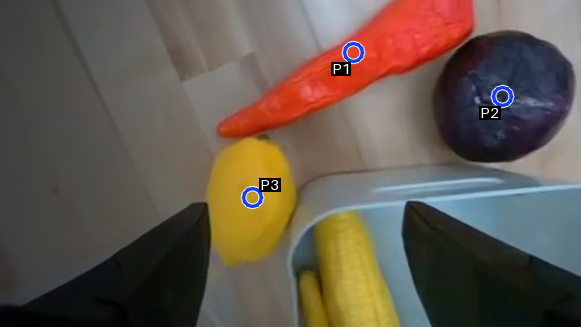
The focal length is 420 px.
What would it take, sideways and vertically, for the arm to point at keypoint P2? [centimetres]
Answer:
Right: 9.4 centimetres; up: 1.4 centimetres.
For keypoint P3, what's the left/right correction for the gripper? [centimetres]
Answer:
Left: 1.8 centimetres.
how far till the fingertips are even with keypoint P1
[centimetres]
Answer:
~11.3 centimetres.
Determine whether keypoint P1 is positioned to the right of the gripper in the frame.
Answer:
Yes.
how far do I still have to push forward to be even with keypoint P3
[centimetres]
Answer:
~8.4 centimetres.
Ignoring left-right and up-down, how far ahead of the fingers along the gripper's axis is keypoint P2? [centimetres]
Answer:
~8.6 centimetres.
